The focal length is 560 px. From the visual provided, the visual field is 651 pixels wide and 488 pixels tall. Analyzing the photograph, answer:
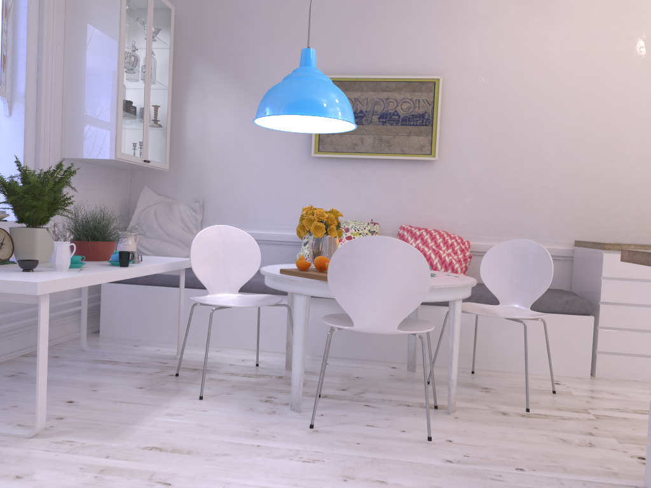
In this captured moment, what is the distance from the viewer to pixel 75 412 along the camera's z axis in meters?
2.48

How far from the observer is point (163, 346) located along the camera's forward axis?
12.4 feet

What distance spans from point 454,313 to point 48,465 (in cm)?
177

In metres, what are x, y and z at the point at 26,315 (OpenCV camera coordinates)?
(-1.87, 0.45, 3.53)

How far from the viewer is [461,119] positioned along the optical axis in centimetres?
428

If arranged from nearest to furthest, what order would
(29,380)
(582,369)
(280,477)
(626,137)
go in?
(280,477) < (29,380) < (582,369) < (626,137)

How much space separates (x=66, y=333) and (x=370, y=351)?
2093mm

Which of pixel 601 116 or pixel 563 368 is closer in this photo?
pixel 563 368

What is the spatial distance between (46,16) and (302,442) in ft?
10.1

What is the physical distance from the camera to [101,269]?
263cm

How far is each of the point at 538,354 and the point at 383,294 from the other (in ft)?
5.54

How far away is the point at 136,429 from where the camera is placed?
7.59 ft

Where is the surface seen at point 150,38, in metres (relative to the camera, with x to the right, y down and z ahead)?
(-1.27, -1.49, 4.10)

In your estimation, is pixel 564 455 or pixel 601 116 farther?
pixel 601 116

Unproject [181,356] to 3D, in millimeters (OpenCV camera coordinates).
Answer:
(-790, 619, 3091)

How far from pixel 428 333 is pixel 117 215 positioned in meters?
2.92

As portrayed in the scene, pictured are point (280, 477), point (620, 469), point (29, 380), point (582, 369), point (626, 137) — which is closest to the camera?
point (280, 477)

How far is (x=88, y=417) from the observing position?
2429 mm

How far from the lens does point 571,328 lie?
3495 millimetres

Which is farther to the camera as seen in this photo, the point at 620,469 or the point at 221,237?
the point at 221,237

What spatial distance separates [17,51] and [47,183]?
1356 mm

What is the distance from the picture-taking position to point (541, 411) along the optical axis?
2.80m

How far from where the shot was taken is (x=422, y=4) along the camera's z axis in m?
4.30
